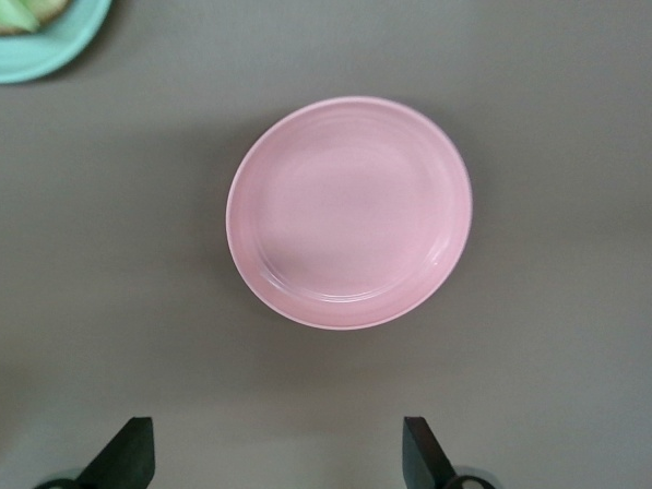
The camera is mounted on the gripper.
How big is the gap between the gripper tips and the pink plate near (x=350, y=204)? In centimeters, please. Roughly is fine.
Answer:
23 cm
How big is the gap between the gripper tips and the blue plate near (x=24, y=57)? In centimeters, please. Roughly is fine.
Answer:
30 cm
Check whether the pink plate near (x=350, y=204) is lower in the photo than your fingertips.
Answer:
no
